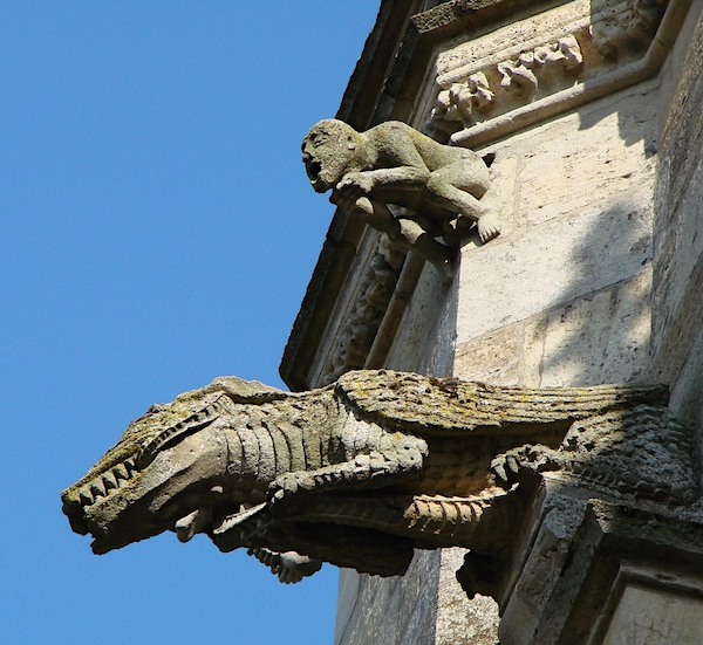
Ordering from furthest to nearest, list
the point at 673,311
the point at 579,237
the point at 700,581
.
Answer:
the point at 579,237
the point at 673,311
the point at 700,581

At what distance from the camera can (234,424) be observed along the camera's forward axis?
8734 millimetres

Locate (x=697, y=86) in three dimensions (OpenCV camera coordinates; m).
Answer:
(0.99, -0.68, 10.74)

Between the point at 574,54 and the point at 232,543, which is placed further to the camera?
the point at 574,54

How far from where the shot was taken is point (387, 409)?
870 cm

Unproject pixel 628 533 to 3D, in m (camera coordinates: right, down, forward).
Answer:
(0.56, 0.43, 7.61)

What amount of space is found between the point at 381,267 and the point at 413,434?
19.7ft

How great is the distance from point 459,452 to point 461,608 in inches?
71.1

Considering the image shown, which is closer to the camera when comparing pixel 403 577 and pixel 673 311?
pixel 673 311

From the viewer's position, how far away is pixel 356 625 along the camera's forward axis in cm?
1387

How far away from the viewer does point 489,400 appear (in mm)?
8891

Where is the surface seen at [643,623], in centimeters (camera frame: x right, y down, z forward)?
(57, 59, 733)

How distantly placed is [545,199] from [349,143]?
1.20m

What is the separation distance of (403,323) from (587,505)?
653cm

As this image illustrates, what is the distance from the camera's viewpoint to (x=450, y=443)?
28.7ft

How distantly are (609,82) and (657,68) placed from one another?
0.24 metres

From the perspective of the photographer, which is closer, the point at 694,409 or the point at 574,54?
the point at 694,409

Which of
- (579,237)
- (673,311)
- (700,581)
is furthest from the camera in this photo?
(579,237)

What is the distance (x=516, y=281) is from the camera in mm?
11758

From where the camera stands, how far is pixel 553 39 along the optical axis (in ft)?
44.2

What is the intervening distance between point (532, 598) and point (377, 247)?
696cm

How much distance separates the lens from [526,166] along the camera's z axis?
12.7 metres

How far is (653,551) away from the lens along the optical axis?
759 cm
